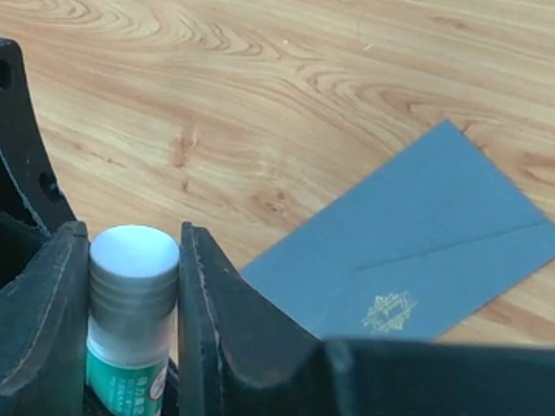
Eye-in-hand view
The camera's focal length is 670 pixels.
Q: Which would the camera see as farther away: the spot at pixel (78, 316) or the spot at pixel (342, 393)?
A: spot at pixel (78, 316)
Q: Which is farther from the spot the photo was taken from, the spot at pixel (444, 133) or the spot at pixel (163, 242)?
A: spot at pixel (444, 133)
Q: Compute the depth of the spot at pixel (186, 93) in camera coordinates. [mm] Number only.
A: 550
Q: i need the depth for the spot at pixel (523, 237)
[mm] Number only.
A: 451
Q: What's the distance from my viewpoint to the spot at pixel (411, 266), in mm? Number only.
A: 463
